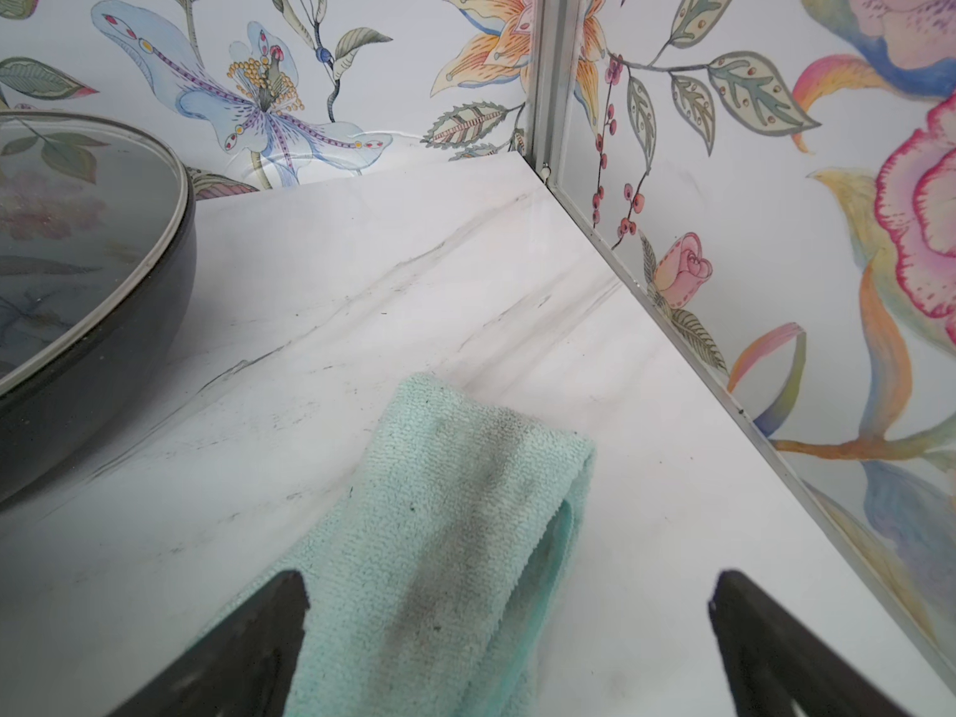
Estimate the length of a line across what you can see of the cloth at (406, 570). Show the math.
Physical size ≈ 12.1 cm
Opposite edges: (299, 541), (547, 610)
Size in pixels = √((547 - 299)² + (610 - 541)²) = 257 px
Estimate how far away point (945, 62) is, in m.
0.181
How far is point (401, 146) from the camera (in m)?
0.475
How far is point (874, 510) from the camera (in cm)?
25.2
